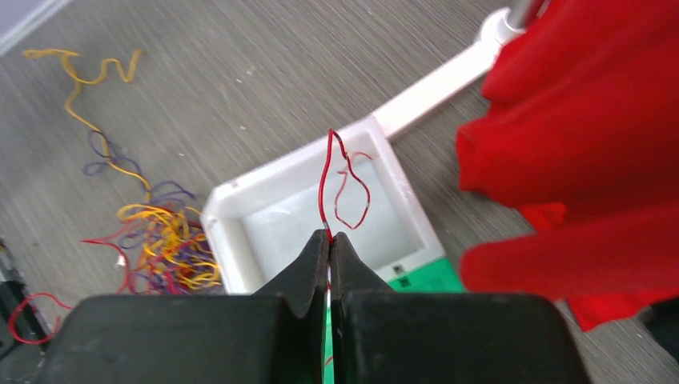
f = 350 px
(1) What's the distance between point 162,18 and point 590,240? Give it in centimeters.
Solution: 47.5 centimeters
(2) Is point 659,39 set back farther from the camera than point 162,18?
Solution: nope
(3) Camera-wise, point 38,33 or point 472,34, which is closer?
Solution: point 472,34
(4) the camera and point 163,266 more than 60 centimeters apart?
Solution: nope
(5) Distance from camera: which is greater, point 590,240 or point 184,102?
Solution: point 184,102
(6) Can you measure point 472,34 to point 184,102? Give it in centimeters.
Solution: 31.9 centimeters
